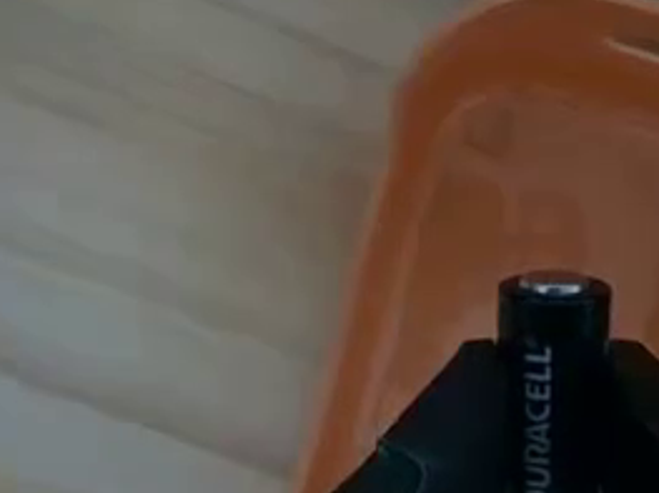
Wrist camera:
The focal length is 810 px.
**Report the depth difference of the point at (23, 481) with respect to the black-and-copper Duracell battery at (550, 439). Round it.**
4 inches.

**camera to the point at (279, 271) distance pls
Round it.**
8 inches.

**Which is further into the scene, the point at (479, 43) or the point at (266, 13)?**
The point at (266, 13).

